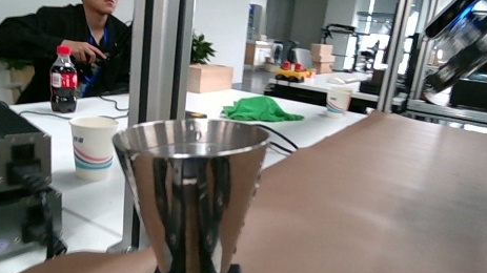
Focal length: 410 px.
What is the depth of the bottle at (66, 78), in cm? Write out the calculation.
True size ≈ 5.9 cm
Edge pixels: (51, 78), (77, 78)
Size in the image = 77 - 51 = 26 px
Depth = focal length * true size / size in the image = 410 * 5.9 / 26 = 93.0 cm
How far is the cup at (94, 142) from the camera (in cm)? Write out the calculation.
True size ≈ 9.3 cm
Edge pixels: (94, 117), (94, 180)
Size in the image = 180 - 117 = 63 px
Depth = focal length * true size / size in the image = 410 * 9.3 / 63 = 60.5 cm
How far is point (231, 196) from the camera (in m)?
0.109
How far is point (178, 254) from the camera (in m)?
0.115
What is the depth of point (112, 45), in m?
1.634
